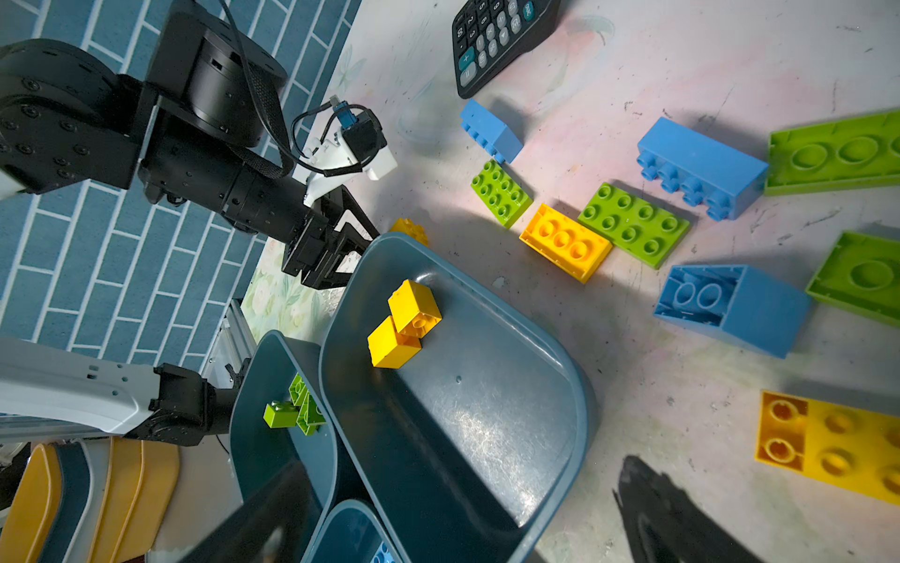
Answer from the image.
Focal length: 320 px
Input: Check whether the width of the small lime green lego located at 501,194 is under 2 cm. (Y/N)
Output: N.
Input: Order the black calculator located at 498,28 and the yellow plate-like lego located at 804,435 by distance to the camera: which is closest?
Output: yellow plate-like lego
